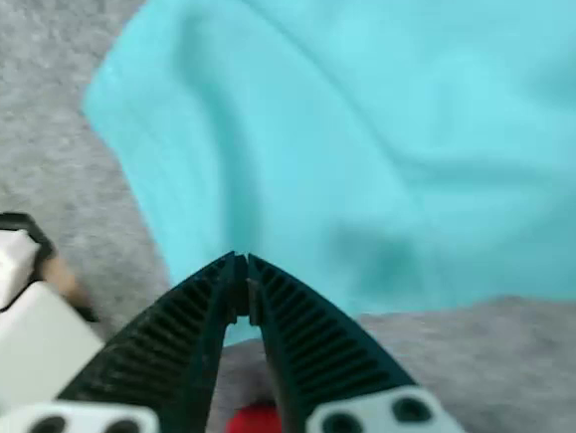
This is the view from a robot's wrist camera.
Verify: the spot at pixel (169, 113) has smaller depth from the camera than the spot at pixel (480, 411). Return JSON.
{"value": true}

Find the distance between the spot at pixel (118, 153) and the camera. [inches] Return JSON.
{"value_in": 6.2}

Quick check: how far is the spot at pixel (480, 411) from the spot at pixel (128, 429), in inches? Return JSON.
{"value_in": 7.2}

Determine whether the spot at pixel (91, 324) is positioned farther from the camera than the spot at pixel (128, 429). Return JSON.
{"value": true}

what is distance of the spot at pixel (553, 10) to the camera
[inches] Return JSON.
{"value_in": 4.8}

